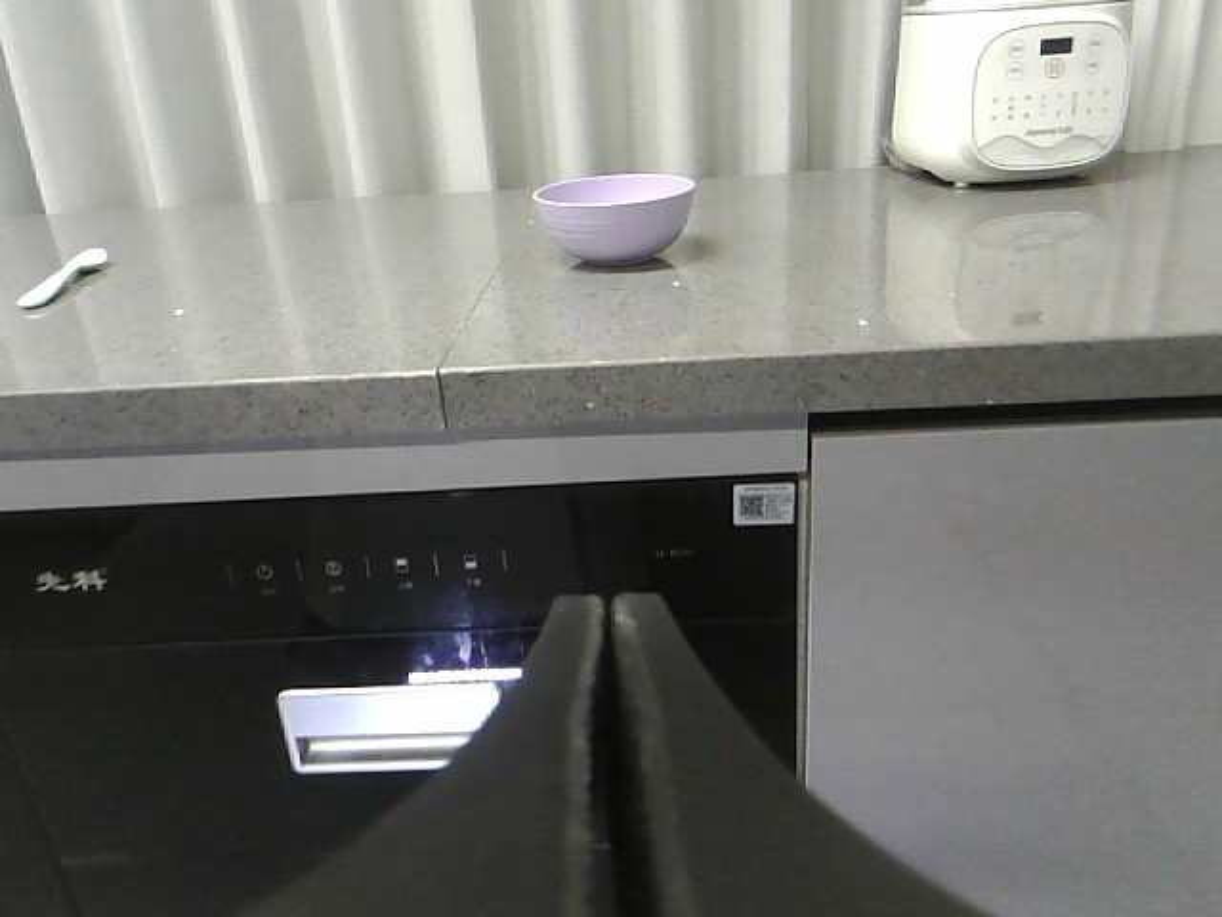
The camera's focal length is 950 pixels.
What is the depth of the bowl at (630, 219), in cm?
75.6
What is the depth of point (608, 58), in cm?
111.6
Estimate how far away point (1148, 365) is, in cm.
55.6
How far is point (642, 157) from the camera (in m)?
1.166
